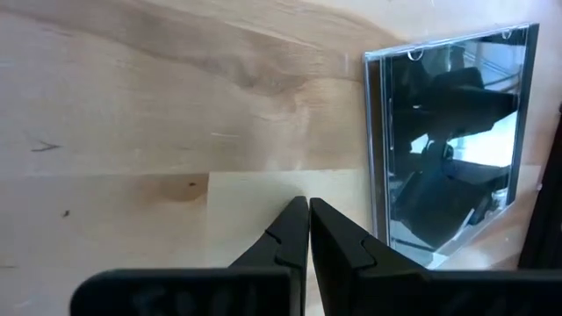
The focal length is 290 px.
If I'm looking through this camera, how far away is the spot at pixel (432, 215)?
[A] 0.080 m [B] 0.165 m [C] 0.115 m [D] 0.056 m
B
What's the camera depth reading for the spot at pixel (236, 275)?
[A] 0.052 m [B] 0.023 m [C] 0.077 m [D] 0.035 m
D
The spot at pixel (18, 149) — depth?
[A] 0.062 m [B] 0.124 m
A
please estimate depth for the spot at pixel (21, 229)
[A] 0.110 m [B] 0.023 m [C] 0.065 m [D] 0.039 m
C
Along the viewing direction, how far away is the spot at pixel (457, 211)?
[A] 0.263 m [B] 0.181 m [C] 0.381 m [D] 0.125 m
B
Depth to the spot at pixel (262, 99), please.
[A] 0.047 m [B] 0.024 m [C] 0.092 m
C
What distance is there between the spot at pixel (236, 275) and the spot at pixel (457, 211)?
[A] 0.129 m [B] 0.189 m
B
